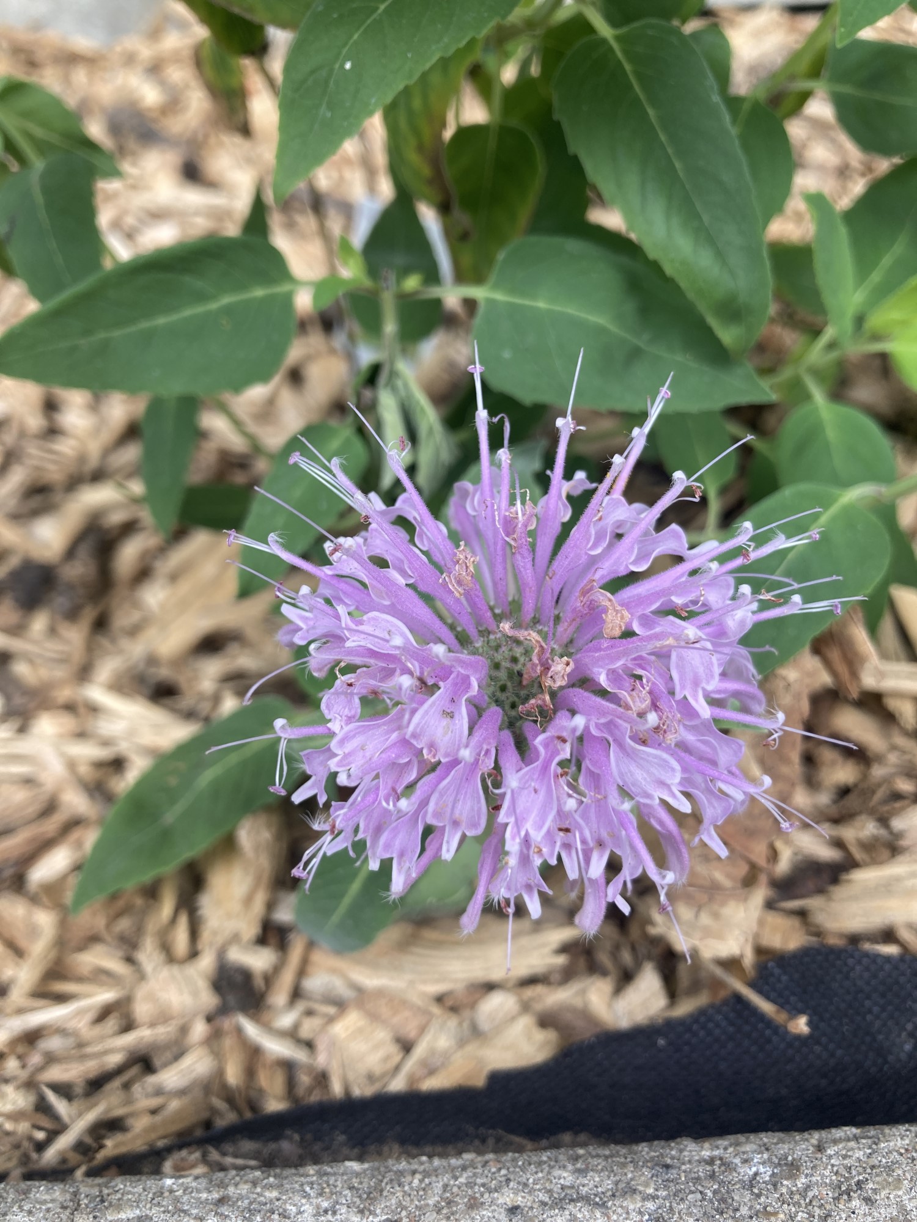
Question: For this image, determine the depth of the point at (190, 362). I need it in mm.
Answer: 158 mm

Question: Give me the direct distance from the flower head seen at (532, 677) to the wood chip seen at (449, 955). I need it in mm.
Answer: 69 mm

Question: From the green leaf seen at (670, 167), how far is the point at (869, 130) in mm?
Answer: 45 mm

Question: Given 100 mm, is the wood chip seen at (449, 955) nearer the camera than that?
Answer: no

